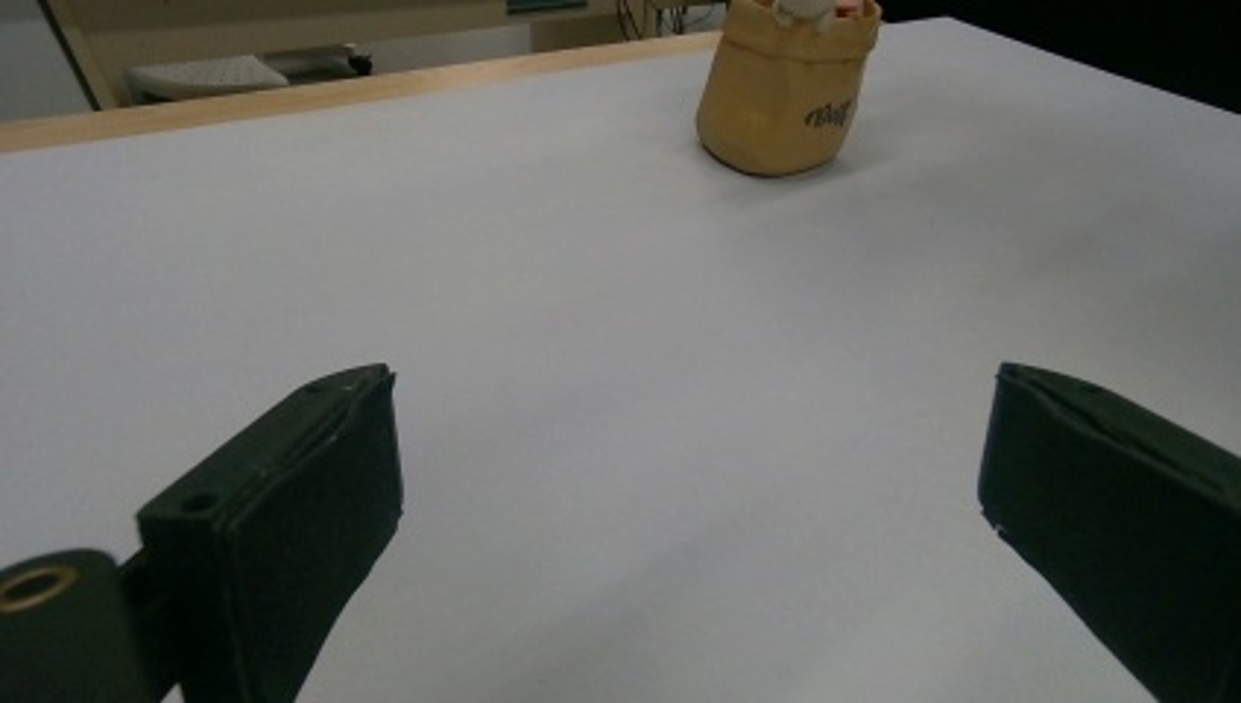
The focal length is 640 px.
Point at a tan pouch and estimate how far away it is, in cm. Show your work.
Pixel: (777, 106)
Endpoints: (715, 60), (856, 99)
Size in the image = sqrt((856 - 715)^2 + (99 - 60)^2) = 146 px
True size ≈ 7.4 cm
Distance from the camera = focal length * true size / size in the image = 640 * 7.4 / 146 = 32.4 cm
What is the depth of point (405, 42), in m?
1.91
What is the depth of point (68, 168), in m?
0.29
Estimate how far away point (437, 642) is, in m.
0.15
